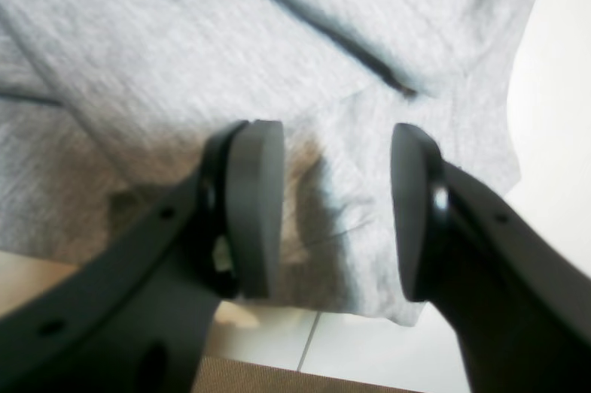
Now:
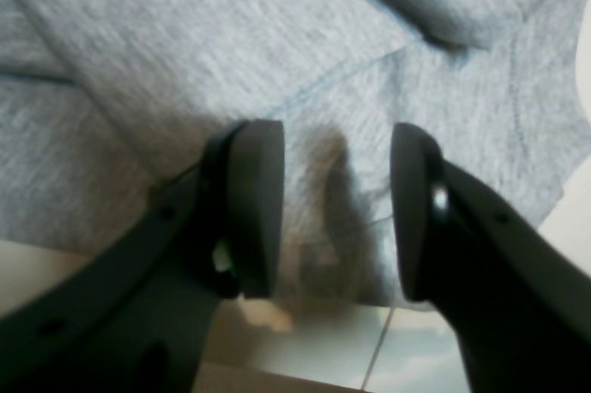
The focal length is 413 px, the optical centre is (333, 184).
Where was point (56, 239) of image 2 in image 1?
[31, 246]
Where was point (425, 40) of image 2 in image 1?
[383, 80]
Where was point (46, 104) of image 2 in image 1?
[27, 120]
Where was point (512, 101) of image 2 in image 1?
[452, 134]
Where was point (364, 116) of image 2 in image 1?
[324, 143]
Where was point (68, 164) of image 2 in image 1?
[47, 176]
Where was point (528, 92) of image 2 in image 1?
[466, 127]
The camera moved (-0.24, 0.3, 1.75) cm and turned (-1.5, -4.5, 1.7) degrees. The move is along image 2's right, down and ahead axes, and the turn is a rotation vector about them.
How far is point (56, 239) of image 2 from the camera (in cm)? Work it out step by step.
In image 1: (31, 246)
Lens distortion: small
With the camera's turn undone = (31, 246) rotated by (1.5, 4.5, -1.7) degrees = (81, 240)
Parallax in x = 81 − 56 = 25 px
Pixels from centre = 81 − 333 = -252 px
Depth = (focal length × move right − pixels from centre × move ahead) ÷ parallax = (413 × (-0.24) − (-252) × 1.75) ÷ 25 = (-99.12 − (-441)) ÷ 25 = 341.88 ÷ 25 = 13.7 cm
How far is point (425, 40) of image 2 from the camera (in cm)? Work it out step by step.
In image 1: (383, 80)
Lens distortion: small
With the camera's turn undone = (383, 80) rotated by (1.5, 4.5, -1.7) degrees = (413, 65)
Parallax in y = 65 − 40 = 25 px
Pixels from centre = 65 − 184 = -119 px
Depth = (focal length × move down − pixels from centre × move ahead) ÷ parallax = (413 × 0.3 − (-119) × 1.75) ÷ 25 = (123.9 − (-208.25)) ÷ 25 = 332.15 ÷ 25 = 13.3 cm
